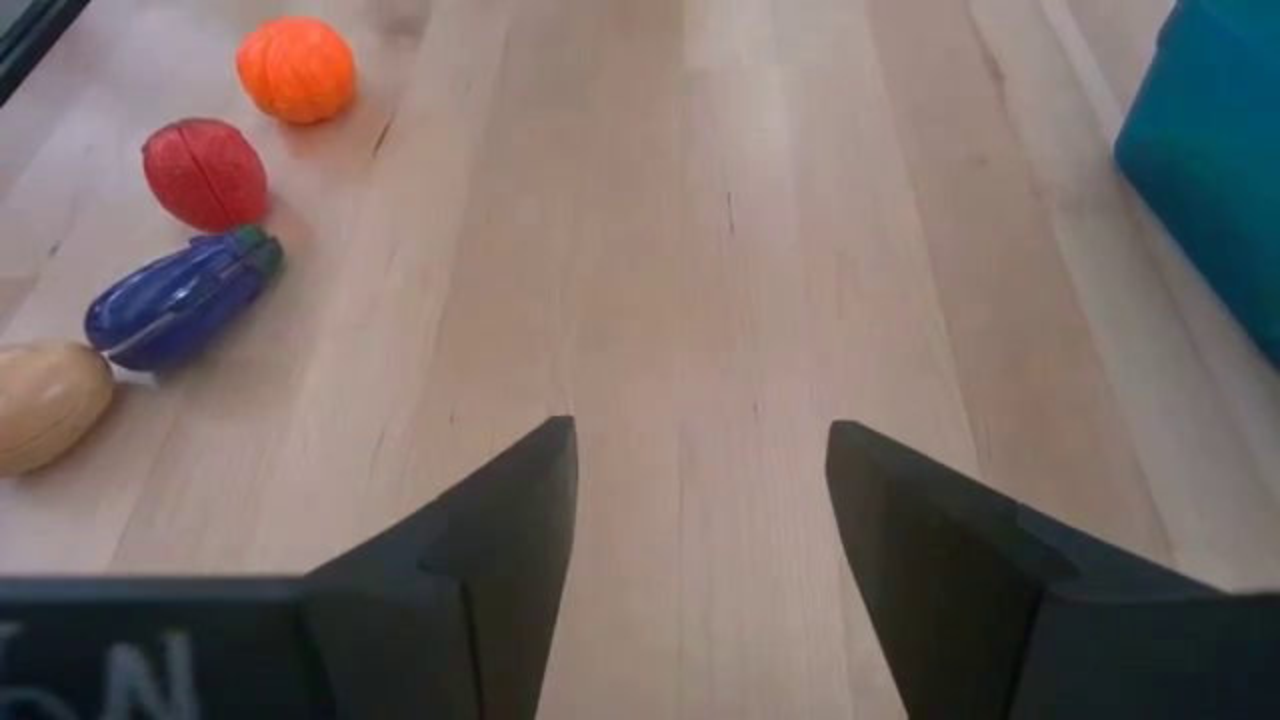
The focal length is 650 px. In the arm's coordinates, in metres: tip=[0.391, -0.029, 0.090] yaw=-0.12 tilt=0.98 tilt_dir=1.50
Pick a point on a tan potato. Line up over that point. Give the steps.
Tan potato: at (55, 377)
Where the gripper would land: (701, 617)
Gap right in the image ≈ -0.216 m
Gap up in the image ≈ 0.075 m
Image right, in the arm's axes = (cos(yaw), sin(yaw)) = (cos(-0.12), sin(-0.12)) = (0.993, -0.120)
Image up, in the arm's axes = (-sin(yaw), cos(yaw)) = (0.120, 0.993)
Move = gap right × image right + gap up × image up = -0.216 × (0.993, -0.120) + 0.075 × (0.120, 0.993) = (-0.205, 0.100) m
Goal = tip + move = (0.391, -0.029) + (-0.205, 0.100) = (0.186, 0.071) m
Length of the move = √((-0.205)² + 0.100²) = 0.228 m
Lined up already (within 0.02 m)? 0.228 ≥ 0.02, so no
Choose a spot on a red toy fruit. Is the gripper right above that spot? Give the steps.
Red toy fruit: at (203, 163)
Where the gripper would land: (701, 617)
Gap right in the image ≈ -0.193 m
Gap up in the image ≈ 0.168 m
Image right, in the arm's axes = (cos(yaw), sin(yaw)) = (cos(-0.12), sin(-0.12)) = (0.993, -0.120)
Image up, in the arm's axes = (-sin(yaw), cos(yaw)) = (0.120, 0.993)
Move = gap right × image right + gap up × image up = -0.193 × (0.993, -0.120) + 0.168 × (0.120, 0.993) = (-0.171, 0.190) m
Goal = tip + move = (0.391, -0.029) + (-0.171, 0.190) = (0.220, 0.161) m
Length of the move = √((-0.171)² + 0.190²) = 0.256 m
Lined up (within 0.02 m)? 0.256 ≥ 0.02, so no
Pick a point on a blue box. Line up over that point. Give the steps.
Blue box: at (1197, 147)
Where the gripper would land: (701, 617)
Gap right in the image ≈ 0.178 m
Gap up in the image ≈ 0.139 m
Image right, in the arm's axes = (cos(yaw), sin(yaw)) = (cos(-0.12), sin(-0.12)) = (0.993, -0.120)
Image up, in the arm's axes = (-sin(yaw), cos(yaw)) = (0.120, 0.993)
Move = gap right × image right + gap up × image up = 0.178 × (0.993, -0.120) + 0.139 × (0.120, 0.993) = (0.193, 0.117) m
Goal = tip + move = (0.391, -0.029) + (0.193, 0.117) = (0.584, 0.088) m
Length of the move = √(0.193² + 0.117²) = 0.226 m
Lined up already (within 0.02 m)? 0.226 ≥ 0.02, so no
